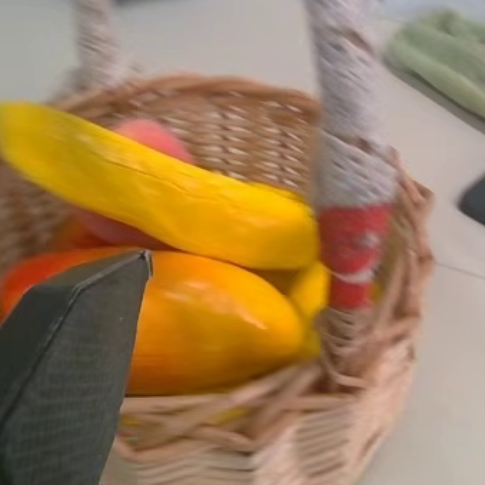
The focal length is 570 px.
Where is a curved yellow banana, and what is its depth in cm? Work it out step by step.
Position in the image: (198, 211)
Edges: (138, 228), (164, 155)
Span in the image = sqrt((164 - 138)^2 + (228 - 155)^2) = 77 px
Actual span ≈ 3.1 cm
Distance from the camera = focal length * actual span / span in the image = 570 * 3.1 / 77 = 22.9 cm
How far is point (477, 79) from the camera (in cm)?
51.8
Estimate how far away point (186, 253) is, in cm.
23.0
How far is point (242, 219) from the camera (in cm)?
23.1
